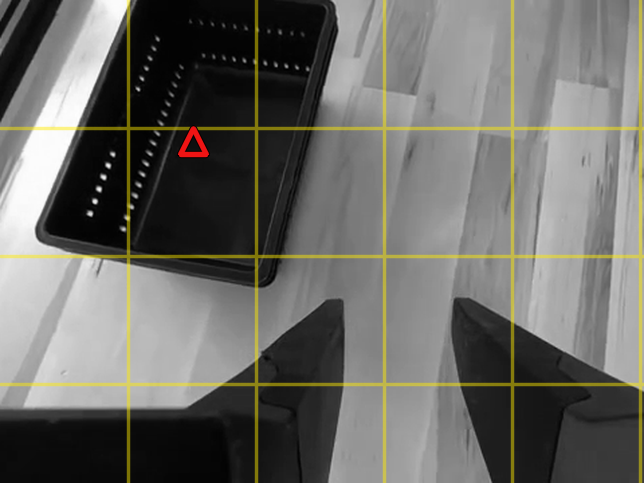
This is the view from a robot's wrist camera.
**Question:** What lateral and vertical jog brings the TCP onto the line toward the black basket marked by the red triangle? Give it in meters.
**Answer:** Left 0.121 m, then up 0.024 m.

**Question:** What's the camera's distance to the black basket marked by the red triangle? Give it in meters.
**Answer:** 0.278 m.

